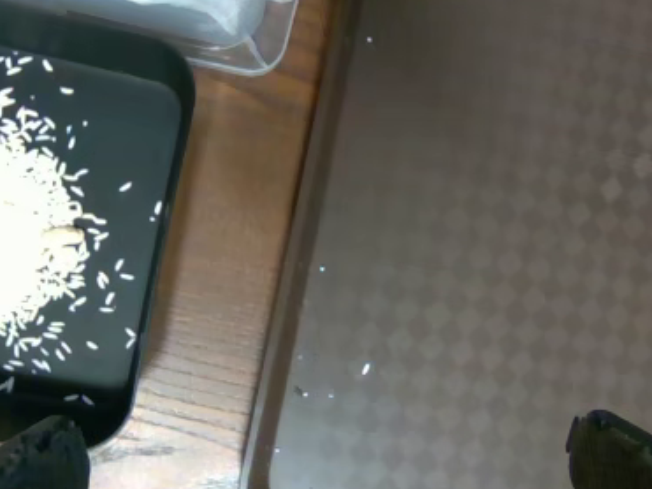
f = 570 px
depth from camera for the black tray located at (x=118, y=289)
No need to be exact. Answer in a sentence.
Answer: In camera coordinates, the black tray located at (x=118, y=289) has a depth of 286 mm.
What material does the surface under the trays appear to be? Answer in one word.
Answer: Wood
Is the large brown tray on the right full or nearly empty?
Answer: It is nearly empty.
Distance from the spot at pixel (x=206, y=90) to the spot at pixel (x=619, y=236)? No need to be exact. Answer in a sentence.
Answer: Going straight from the spot at pixel (x=619, y=236) to the spot at pixel (x=206, y=90) covers 245 mm.
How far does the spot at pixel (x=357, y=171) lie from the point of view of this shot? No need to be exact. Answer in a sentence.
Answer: Looking through the camera, the spot at pixel (x=357, y=171) is about 306 mm away.
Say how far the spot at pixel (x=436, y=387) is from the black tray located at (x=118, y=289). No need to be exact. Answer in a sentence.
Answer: The distance from the spot at pixel (x=436, y=387) to the black tray located at (x=118, y=289) is 175 mm.
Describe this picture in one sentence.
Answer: A black tray holding a pile of white rice-like grains sits on a wooden surface beside a large brown tray, with part of a clear plastic container at the top.
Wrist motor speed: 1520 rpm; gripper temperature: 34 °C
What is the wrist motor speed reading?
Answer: The wrist motor speed is 1520 rpm.
